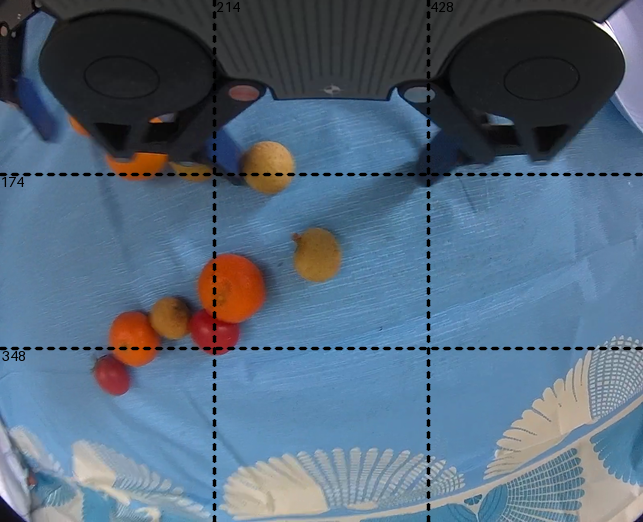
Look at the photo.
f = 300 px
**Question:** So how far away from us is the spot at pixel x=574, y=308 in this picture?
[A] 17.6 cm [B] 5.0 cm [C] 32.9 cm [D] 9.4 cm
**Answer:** A

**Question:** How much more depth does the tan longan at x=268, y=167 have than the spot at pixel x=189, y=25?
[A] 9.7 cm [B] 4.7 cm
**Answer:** A

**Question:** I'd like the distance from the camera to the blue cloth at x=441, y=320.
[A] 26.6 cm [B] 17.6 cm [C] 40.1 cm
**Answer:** B

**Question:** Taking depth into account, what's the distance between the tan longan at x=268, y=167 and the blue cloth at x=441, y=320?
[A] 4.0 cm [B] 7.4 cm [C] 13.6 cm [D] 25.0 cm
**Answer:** C

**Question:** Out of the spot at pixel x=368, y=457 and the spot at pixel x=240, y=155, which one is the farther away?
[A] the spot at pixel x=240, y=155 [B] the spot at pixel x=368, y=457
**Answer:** B

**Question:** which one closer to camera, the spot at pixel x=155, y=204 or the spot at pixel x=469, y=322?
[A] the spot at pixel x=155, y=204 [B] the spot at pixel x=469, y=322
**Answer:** A

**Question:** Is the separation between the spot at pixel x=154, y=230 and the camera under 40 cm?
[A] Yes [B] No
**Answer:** A

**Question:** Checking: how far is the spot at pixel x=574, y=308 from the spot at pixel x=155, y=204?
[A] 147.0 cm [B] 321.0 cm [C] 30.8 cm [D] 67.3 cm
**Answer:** C

